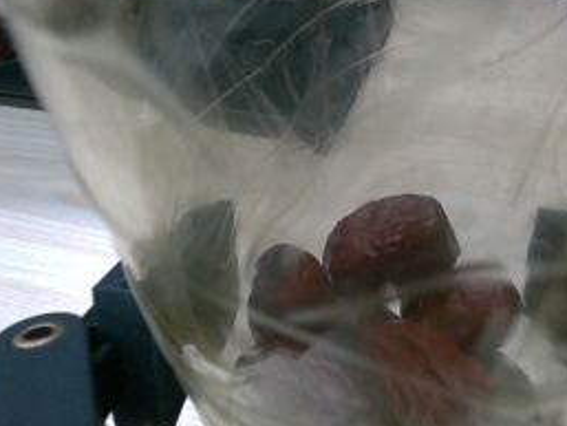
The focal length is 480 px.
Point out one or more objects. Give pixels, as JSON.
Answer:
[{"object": "jar", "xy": [402, 268]}]

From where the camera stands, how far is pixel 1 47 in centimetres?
36.9

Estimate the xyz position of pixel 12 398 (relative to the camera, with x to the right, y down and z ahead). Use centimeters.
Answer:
(-2.9, 2.0, 5.6)

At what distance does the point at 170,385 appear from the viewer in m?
0.074

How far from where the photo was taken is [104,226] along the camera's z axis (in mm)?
236

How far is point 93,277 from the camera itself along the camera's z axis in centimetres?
22.0

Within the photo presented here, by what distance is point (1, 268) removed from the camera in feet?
0.759

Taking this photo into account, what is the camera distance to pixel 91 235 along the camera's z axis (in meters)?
0.241

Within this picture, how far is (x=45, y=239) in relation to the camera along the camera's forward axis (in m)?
0.242

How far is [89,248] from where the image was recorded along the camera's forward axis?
23.4 cm
